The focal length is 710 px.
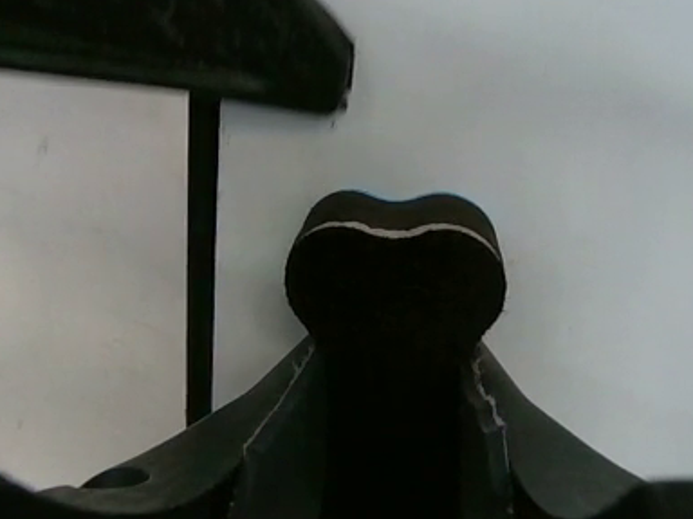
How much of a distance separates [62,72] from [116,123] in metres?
0.163

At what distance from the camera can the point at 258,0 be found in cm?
11.9

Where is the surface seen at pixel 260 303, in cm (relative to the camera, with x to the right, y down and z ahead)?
(-2.0, 1.1, 17.3)

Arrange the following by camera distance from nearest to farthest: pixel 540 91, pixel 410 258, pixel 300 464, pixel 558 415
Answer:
pixel 300 464 < pixel 410 258 < pixel 558 415 < pixel 540 91

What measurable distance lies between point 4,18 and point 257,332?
8.6cm

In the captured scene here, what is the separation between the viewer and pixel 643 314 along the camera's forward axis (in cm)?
25.3

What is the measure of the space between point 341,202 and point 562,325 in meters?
0.147

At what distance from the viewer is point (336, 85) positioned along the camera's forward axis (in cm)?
12.7

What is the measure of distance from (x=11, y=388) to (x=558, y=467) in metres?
0.222

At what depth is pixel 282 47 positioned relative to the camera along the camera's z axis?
0.123 m

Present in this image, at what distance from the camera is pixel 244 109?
0.498ft

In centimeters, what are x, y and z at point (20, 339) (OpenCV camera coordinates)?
(-11.2, 2.8, 25.7)

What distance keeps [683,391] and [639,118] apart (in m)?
0.111

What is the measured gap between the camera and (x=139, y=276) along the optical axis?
26.2 centimetres

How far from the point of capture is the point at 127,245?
26.6cm

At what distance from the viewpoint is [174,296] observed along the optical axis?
260mm

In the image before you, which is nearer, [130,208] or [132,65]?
[132,65]

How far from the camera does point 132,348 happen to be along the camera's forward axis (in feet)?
0.835

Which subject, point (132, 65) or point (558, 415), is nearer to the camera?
point (132, 65)

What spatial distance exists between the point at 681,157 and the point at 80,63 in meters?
0.232

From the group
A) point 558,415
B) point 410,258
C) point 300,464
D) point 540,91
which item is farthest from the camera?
point 540,91

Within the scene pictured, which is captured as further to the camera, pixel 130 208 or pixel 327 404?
pixel 130 208

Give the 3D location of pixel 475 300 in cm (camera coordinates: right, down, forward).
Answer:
(2.4, 0.7, 12.7)
